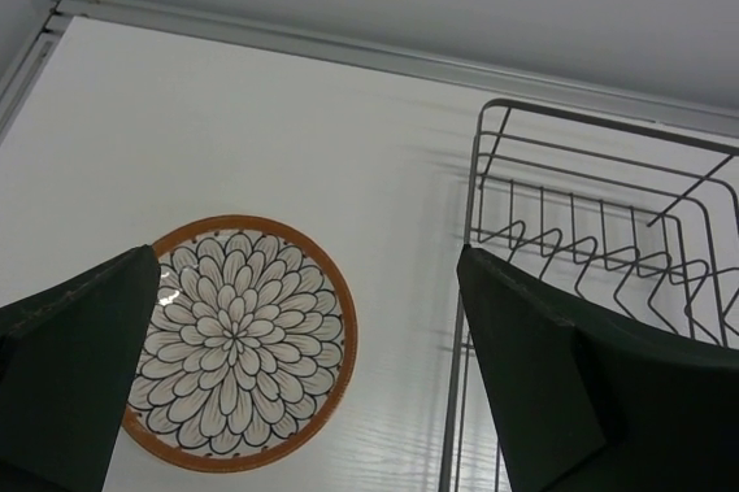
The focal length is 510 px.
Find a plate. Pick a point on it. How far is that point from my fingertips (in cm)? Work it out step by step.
Where the fingertips would meet: at (305, 260), depth ≈ 14.9 cm
Plate: at (247, 361), depth ≈ 42.3 cm
Ahead = object depth - fingertip depth = 42.3 - 14.9 = 27.4 cm
Right of the fingertips ≈ -6.1 cm
Down from the fingertips ≈ 11.9 cm
Total distance = sqrt(ahead^2 + right^2 + down^2) = sqrt(27.4^2 + (-6.1)^2 + 11.9^2) = 30.5 cm
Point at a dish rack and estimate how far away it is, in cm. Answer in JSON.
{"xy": [613, 209], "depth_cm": 52.2}
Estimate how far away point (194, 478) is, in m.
0.38
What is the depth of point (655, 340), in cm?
7.7
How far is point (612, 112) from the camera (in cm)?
59.3
